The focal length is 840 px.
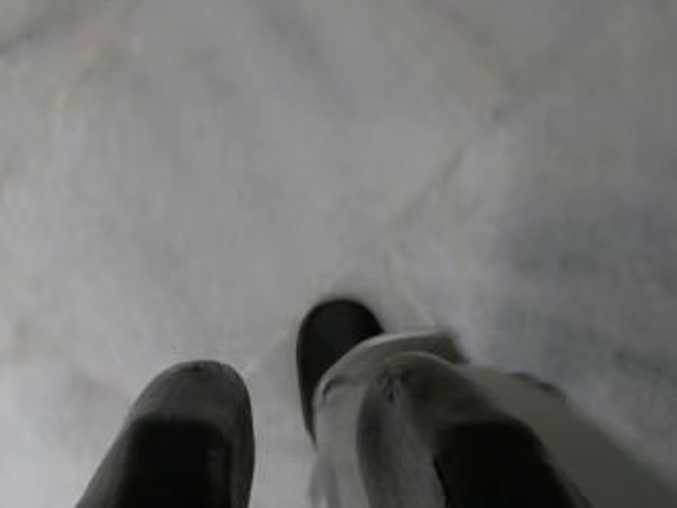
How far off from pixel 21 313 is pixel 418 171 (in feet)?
1.111

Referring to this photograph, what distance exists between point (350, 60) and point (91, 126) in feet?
0.697

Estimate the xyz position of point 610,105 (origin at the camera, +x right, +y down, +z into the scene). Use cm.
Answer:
(20.3, -11.1, 67.1)

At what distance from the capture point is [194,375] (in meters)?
0.104

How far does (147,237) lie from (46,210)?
0.087 meters

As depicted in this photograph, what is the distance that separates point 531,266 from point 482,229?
47 mm

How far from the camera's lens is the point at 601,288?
2.181 feet

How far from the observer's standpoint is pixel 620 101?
672 millimetres

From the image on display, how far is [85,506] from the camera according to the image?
8.6 centimetres

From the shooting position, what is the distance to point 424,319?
0.661 m

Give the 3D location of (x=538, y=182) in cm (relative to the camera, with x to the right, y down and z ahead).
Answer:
(15.1, -5.4, 66.8)

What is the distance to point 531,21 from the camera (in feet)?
2.210

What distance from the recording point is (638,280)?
0.666 metres

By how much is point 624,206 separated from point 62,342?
0.453 meters

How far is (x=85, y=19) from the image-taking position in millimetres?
671

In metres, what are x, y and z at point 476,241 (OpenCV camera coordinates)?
(0.105, -0.008, 0.665)

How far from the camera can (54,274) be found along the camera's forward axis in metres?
0.661

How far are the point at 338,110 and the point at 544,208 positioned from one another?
176mm
